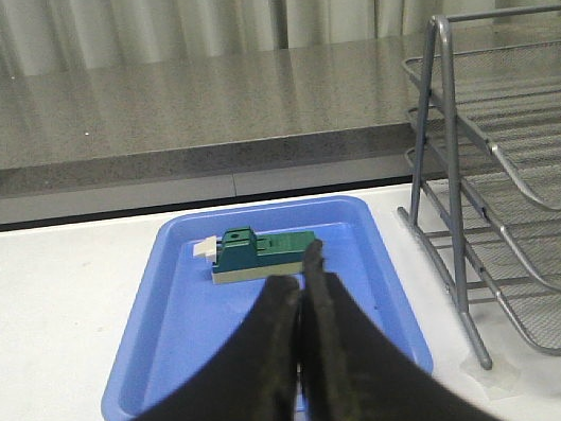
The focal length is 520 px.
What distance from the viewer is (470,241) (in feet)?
1.917

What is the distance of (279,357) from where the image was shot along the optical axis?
8.5 cm

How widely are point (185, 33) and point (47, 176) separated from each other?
687 millimetres

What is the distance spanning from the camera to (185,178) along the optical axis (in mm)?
739

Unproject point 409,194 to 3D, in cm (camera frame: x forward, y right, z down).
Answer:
(71.8, 18.0, -2.2)

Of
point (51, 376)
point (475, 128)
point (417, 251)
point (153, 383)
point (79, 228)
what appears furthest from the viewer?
point (79, 228)

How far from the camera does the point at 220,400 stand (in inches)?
2.80

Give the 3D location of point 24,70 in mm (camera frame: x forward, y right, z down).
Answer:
(1268, -613, -337)

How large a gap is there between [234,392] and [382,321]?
443mm

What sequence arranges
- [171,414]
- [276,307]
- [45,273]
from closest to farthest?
[171,414] < [276,307] < [45,273]

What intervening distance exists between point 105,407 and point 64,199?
413 millimetres

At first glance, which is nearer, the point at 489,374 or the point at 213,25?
the point at 489,374

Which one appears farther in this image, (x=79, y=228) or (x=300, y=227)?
(x=79, y=228)

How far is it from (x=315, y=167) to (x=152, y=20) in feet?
2.360

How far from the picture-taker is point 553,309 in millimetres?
478

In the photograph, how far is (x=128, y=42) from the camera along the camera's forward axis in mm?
1294

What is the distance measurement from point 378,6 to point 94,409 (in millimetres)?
1101

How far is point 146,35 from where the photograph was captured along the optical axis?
124.7cm

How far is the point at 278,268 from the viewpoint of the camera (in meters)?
0.575

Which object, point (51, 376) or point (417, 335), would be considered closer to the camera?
point (417, 335)

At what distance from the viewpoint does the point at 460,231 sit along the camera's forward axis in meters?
0.457

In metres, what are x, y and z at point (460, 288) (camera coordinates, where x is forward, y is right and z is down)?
(0.474, 0.164, 0.071)

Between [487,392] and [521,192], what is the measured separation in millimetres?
170
